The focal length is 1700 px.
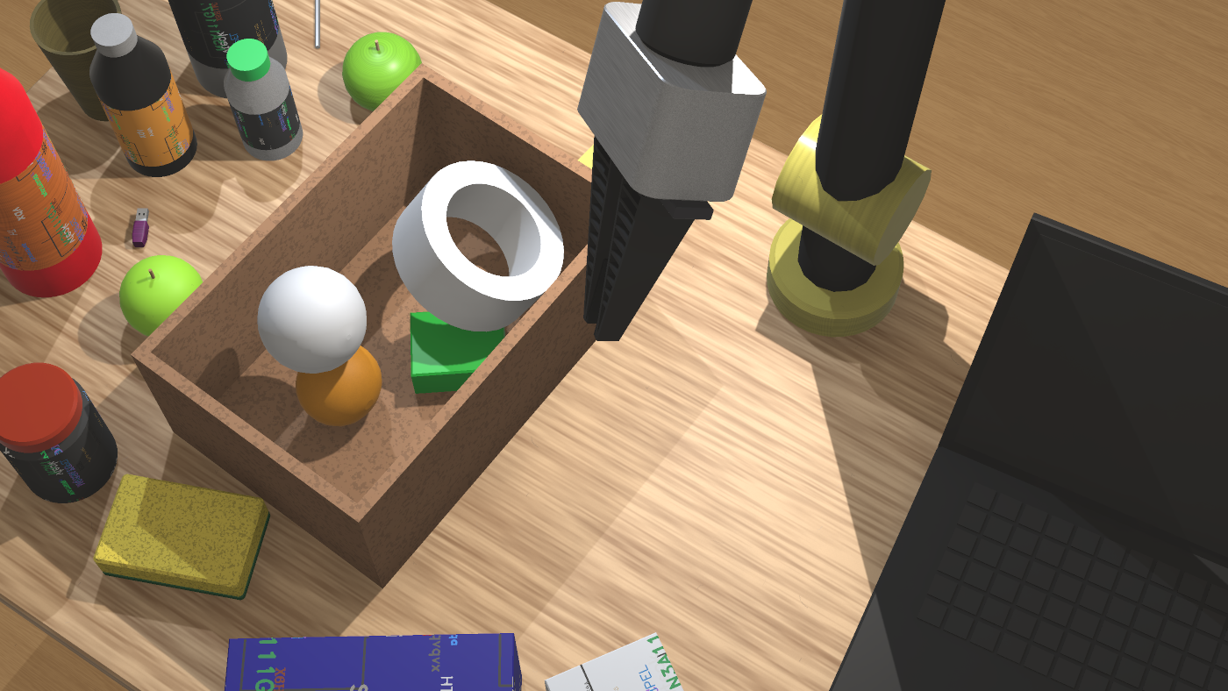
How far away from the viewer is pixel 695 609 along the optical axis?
1168mm

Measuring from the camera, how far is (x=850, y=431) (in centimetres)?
123.0

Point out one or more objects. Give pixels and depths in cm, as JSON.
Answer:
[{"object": "bottle", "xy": [261, 102], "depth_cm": 128.2}, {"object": "block", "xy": [446, 352], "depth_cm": 122.6}]

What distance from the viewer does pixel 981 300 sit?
1.281 metres

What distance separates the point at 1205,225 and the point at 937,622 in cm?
132.9

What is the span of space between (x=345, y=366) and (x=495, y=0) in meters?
1.398

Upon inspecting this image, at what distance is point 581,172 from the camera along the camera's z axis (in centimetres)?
119.5

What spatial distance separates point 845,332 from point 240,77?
48.7cm

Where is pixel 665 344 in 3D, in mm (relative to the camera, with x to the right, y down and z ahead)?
(38, -1, 1266)

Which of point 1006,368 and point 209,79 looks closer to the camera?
point 1006,368

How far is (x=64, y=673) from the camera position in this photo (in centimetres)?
201.1

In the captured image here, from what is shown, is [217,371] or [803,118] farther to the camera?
[803,118]

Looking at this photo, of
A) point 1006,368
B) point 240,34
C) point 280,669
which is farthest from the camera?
point 240,34

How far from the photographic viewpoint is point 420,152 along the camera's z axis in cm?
129.6

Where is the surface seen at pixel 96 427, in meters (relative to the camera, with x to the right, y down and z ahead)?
(-0.356, 0.056, 1.172)

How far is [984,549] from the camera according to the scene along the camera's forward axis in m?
1.173

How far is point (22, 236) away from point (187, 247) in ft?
0.438

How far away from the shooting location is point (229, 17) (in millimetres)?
1289
